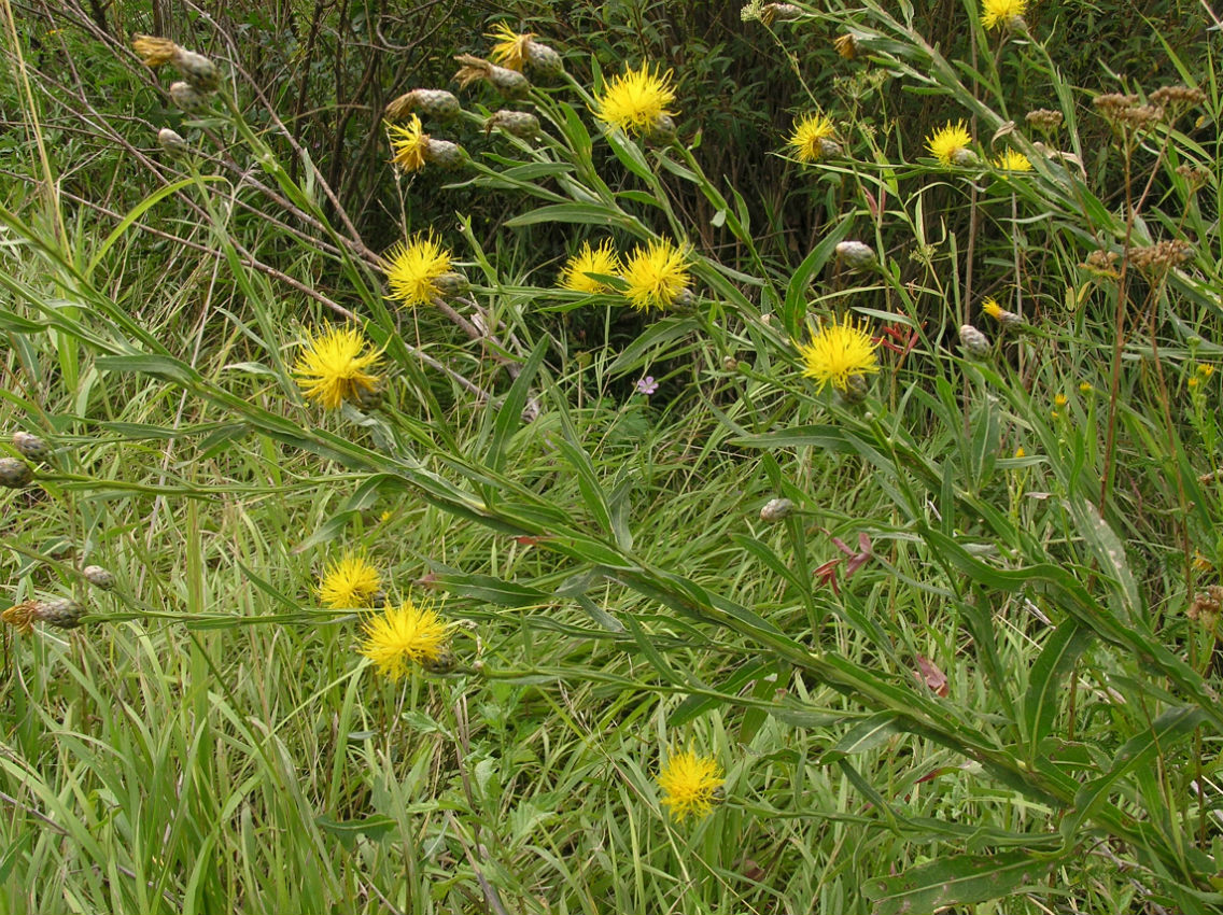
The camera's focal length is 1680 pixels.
Give me the depth of the small yellow floret at (405,638). In inches, please. A rough figure will do. Format: JSON
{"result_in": 26}

How far is the point at (908,709) from me, looking through this camera? In inches, please. A rough figure will do. Format: JSON
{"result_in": 26}

Judging from the image, how far is the small yellow floret at (405,638) from the point at (350,392)? In inches, please. A rough figure will do. Format: JSON
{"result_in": 4}

How much distance separates the camera from the point at (1006,760)? In inches, please. A rough figure will do. Format: JSON
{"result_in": 26}

